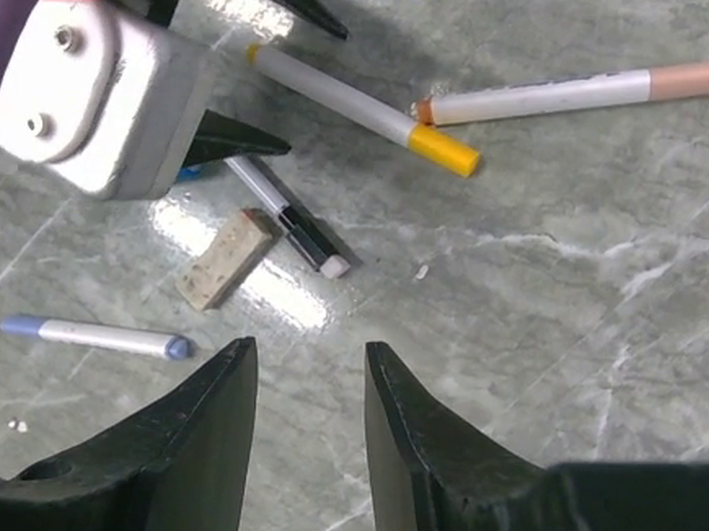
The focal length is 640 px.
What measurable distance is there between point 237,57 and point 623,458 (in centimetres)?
25.8

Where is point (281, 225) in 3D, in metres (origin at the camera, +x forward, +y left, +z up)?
(0.317, 0.037, 0.020)

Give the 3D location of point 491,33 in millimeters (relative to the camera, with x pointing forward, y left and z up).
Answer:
(281, -59, 101)

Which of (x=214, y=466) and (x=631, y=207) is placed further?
(x=631, y=207)

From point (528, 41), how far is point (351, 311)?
14.3cm

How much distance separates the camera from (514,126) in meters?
0.280

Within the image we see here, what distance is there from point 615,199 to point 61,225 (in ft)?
0.955

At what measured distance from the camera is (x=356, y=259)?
1.002 feet

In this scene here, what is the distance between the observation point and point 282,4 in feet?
0.829

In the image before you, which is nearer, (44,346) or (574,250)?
(574,250)

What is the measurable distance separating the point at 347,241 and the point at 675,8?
16.6cm

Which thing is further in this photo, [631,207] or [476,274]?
[476,274]

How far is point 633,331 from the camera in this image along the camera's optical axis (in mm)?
268

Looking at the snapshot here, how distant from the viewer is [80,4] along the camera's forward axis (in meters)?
0.129

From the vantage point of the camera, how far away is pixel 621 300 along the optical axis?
0.883 feet

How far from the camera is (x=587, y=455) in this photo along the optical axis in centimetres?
27.6

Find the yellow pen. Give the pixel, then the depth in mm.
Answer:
[359, 105], 295 mm

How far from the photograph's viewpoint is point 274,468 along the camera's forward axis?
324 millimetres
